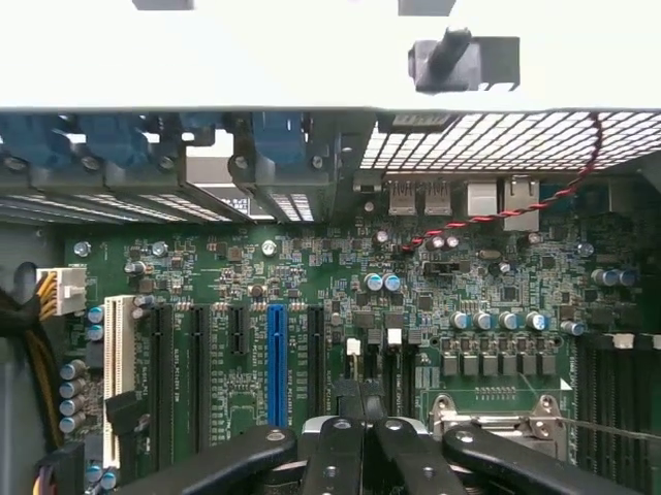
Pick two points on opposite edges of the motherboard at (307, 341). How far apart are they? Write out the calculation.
Real size ≈ 31.1 cm
Edge pixels: (67, 352), (645, 326)
Size in pixels = √((645 − 67)² + (352 − 326)²) = 579 px
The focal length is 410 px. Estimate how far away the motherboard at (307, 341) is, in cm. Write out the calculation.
Depth = focal length × real size ÷ size in pixels = 410 × 31.1 ÷ 579 = 22.0 cm
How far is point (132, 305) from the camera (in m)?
0.211
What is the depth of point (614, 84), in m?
0.070
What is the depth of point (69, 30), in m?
0.069
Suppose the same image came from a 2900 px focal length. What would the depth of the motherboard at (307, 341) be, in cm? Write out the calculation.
Depth = focal length × real size ÷ size in pixels = 2900 × 31.1 ÷ 579 = 155.8 cm
